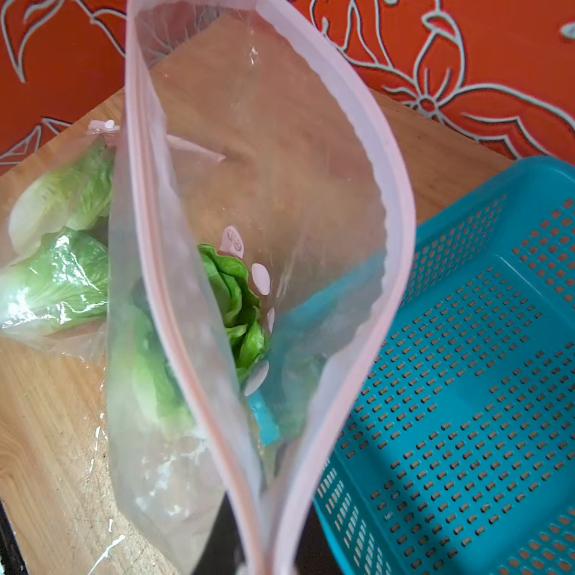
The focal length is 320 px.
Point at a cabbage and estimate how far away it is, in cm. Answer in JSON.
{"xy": [44, 294], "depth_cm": 33.8}
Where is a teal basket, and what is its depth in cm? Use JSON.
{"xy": [536, 448], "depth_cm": 29.8}
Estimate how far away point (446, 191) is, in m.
0.42
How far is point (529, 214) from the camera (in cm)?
33.0
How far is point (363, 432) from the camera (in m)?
0.32
